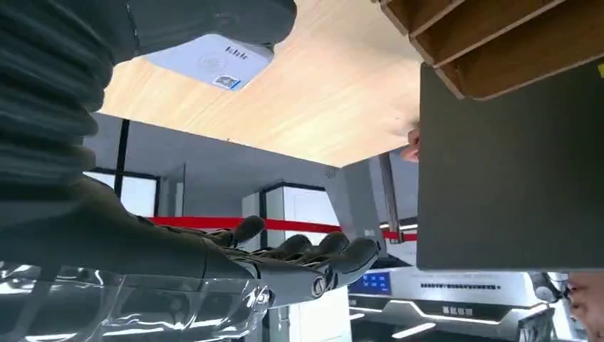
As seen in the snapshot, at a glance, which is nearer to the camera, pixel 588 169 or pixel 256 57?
pixel 588 169

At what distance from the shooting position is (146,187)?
2743 millimetres

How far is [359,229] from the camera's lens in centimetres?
142.3

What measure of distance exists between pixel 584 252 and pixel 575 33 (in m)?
0.13

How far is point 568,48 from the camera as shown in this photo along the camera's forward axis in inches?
6.18

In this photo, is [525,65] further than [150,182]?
No

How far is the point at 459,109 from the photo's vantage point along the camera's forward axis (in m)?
0.29

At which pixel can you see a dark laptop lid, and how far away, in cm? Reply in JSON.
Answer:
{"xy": [509, 179], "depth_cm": 23.5}

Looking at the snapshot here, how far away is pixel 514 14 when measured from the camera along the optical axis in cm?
15.3

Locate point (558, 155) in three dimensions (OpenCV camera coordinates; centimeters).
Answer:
(18.4, -1.3, 21.9)

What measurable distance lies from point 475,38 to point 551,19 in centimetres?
4.2

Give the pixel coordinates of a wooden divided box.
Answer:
[498,43]

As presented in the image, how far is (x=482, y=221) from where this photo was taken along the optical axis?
0.780 feet

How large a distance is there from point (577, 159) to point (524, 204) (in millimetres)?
44

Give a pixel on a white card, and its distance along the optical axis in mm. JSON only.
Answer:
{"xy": [209, 60], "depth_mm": 311}

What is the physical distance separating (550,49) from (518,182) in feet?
0.34

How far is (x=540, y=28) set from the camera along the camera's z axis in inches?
6.60

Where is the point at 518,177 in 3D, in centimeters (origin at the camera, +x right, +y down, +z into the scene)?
(16.4, 0.3, 23.1)

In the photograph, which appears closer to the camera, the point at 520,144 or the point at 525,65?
the point at 525,65

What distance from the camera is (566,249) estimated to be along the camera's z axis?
0.643ft

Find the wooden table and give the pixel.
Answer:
(320, 107)
